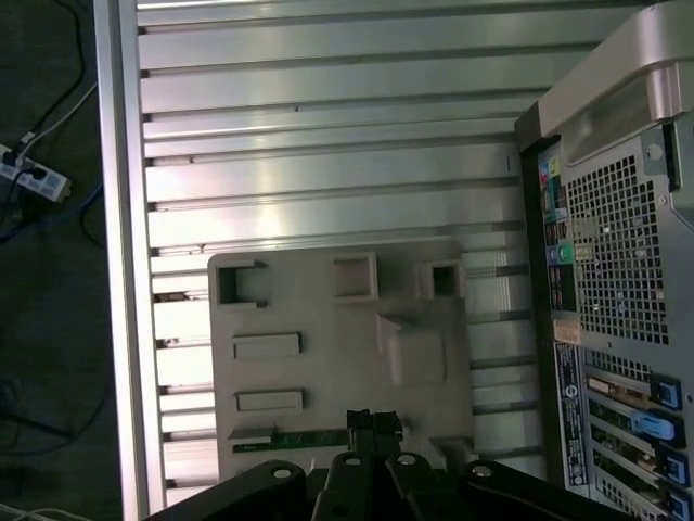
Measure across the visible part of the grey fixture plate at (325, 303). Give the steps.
Real size ≈ 21.7 cm
Edge pixels: (214, 365), (468, 347)
Size in pixels = sqrt((468 - 214)^2 + (365 - 347)^2) = 255 px
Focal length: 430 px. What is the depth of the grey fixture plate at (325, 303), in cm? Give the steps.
Distance = focal length * real size / size in pixels = 430 * 21.7 / 255 = 36.6 cm
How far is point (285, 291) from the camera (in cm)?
36.5
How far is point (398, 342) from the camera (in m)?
0.23
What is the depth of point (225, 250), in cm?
37.2
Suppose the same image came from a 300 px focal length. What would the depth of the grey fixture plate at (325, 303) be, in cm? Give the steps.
Distance = focal length * real size / size in pixels = 300 * 21.7 / 255 = 25.5 cm
